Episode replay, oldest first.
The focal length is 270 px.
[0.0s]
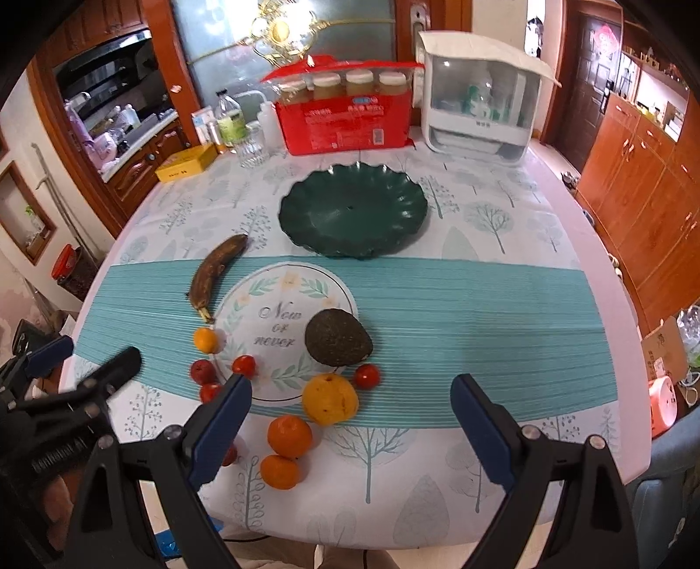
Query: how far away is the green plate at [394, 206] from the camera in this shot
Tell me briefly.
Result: That's 41.5 cm.
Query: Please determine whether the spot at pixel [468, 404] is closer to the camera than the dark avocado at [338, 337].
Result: Yes.
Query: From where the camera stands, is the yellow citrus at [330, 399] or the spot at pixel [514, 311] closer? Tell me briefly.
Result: The yellow citrus at [330, 399], by the look of it.
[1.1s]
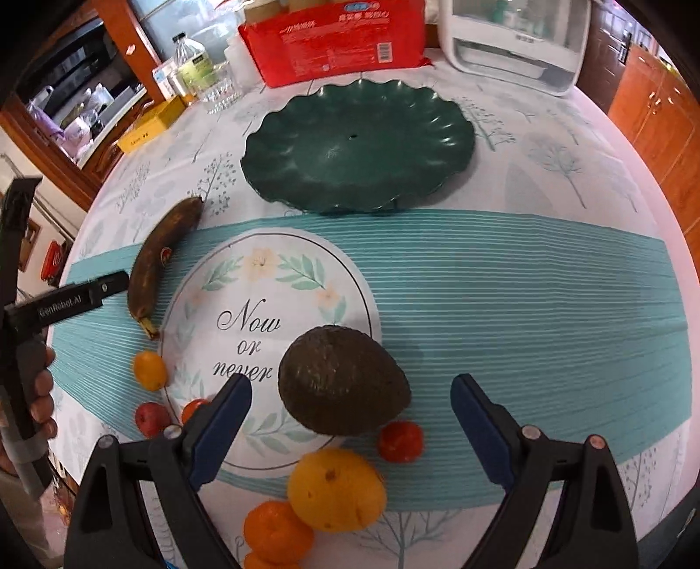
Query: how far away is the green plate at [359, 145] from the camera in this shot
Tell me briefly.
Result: About 23.6 cm from the camera.
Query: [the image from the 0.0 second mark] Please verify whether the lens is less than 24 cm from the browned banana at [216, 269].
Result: No.
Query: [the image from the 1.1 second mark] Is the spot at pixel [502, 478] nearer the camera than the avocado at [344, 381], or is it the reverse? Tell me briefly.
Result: The spot at pixel [502, 478], I think.
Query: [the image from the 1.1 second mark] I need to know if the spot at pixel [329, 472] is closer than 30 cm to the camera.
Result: Yes.
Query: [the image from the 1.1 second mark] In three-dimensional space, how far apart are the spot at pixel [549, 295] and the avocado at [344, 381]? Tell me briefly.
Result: I'd say 16.7 cm.
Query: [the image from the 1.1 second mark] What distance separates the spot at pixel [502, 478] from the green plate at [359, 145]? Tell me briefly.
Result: I'd say 27.8 cm.
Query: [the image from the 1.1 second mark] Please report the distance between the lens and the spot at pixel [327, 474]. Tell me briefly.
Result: 11.1 cm from the camera.
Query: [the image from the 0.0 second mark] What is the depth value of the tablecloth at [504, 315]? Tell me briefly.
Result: I'd estimate 30.8 cm.
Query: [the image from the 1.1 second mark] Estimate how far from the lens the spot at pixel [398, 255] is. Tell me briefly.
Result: The spot at pixel [398, 255] sits about 19.5 cm away.
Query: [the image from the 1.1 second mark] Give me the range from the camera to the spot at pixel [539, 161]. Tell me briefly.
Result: 21.0 cm, roughly.
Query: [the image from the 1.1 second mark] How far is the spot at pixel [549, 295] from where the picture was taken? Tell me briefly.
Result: Depth: 16.5 cm.
